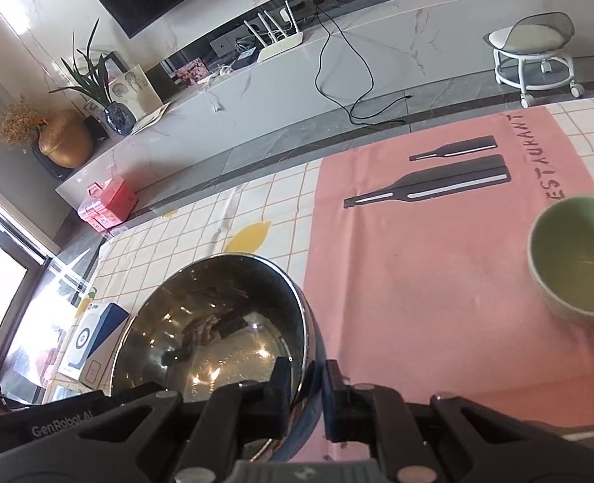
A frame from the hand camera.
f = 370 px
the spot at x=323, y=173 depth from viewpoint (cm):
44.8
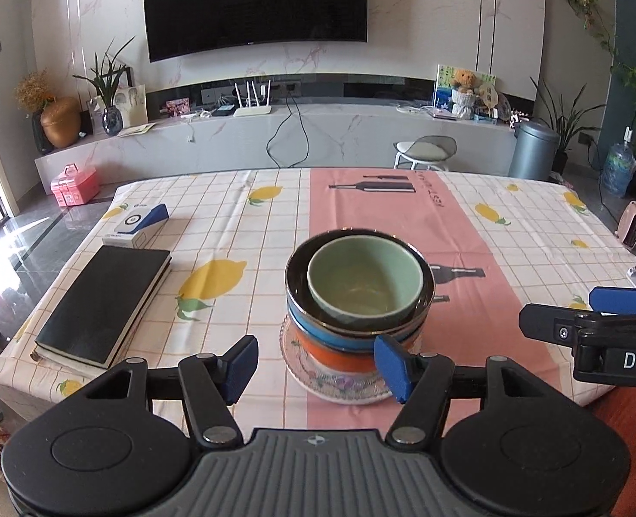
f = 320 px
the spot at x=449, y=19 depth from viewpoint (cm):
131.4
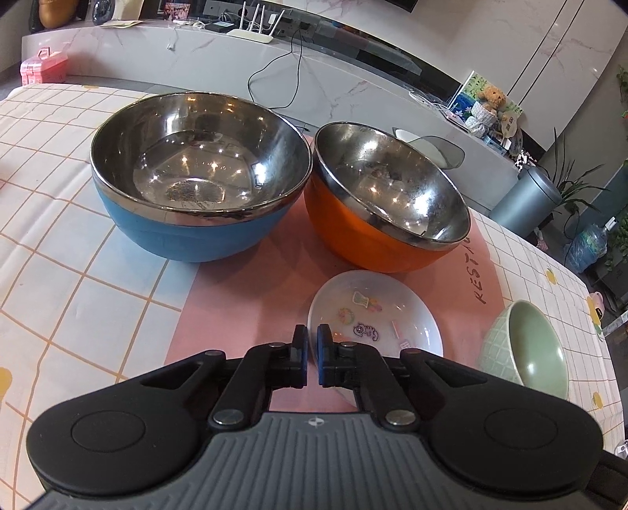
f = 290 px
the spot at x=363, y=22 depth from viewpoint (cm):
101.1
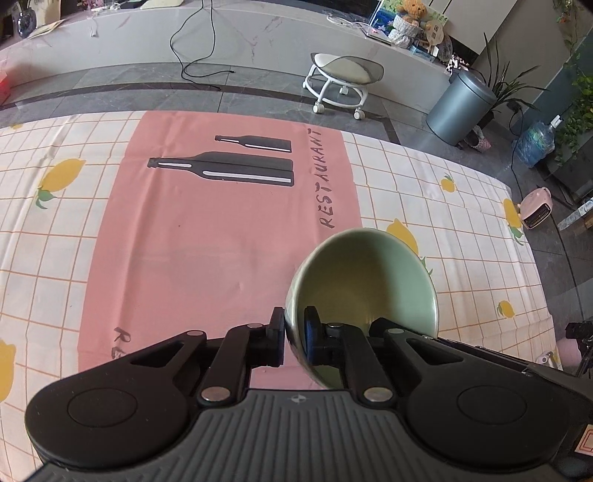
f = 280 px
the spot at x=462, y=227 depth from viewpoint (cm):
37.3
